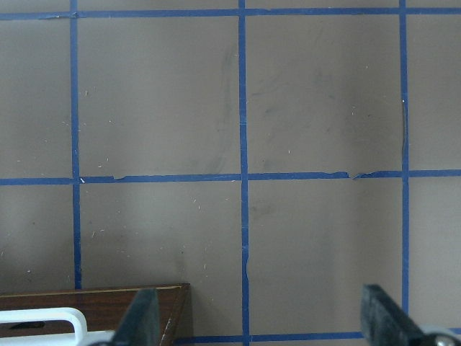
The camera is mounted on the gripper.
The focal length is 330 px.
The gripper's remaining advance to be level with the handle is 183 millimeters.
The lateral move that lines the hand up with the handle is 186 millimeters left.
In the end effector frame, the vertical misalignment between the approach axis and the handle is 113 millimeters down.
